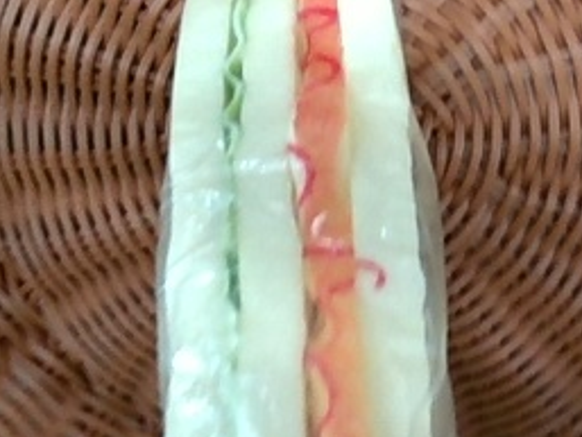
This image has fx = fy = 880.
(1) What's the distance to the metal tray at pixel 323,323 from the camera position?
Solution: I'd need a view that shows the metal tray, and this one doesn't.
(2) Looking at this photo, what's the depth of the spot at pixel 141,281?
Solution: around 25.2 cm
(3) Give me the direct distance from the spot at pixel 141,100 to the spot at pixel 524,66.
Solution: around 10.0 cm
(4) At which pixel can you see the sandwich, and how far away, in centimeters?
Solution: 306,313, 15.5 cm
